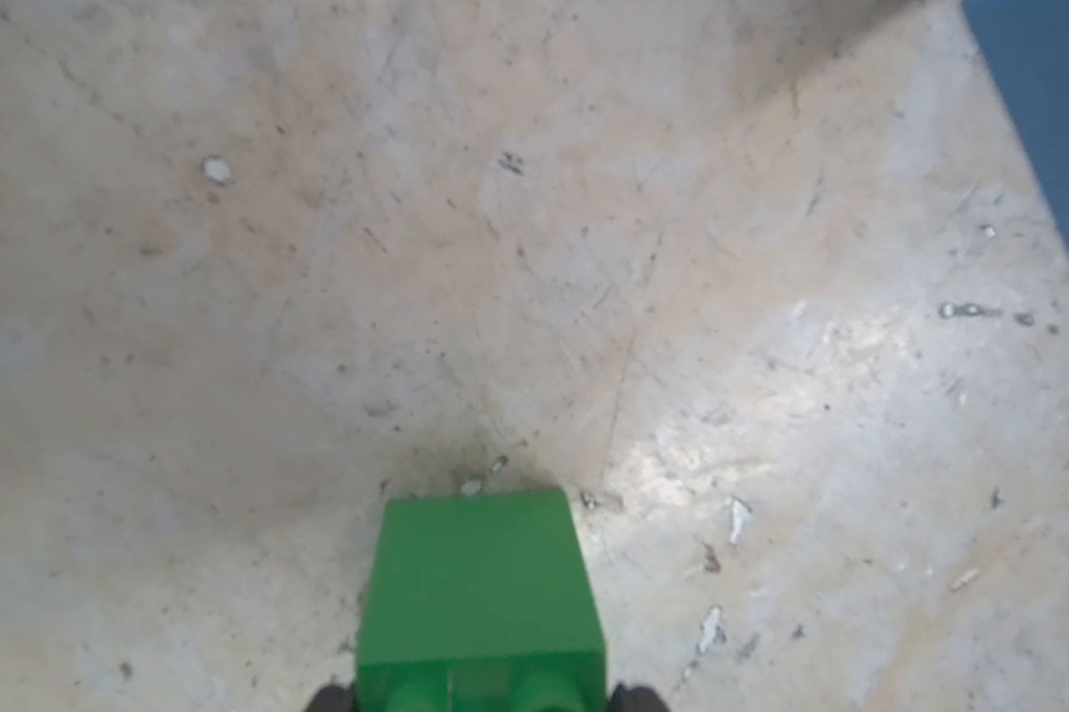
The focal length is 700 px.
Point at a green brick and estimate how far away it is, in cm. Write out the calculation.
Location: (479, 636)
Edge pixels: (358, 692), (604, 678)
Span in the image = sqrt((604 - 358)**2 + (692 - 678)**2) = 246 px
Real span ~ 3.0 cm
Distance = focal length * real span / span in the image = 700 * 3.0 / 246 = 8.5 cm
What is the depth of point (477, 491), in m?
0.120
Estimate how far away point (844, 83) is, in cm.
10.5
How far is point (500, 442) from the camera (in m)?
0.118
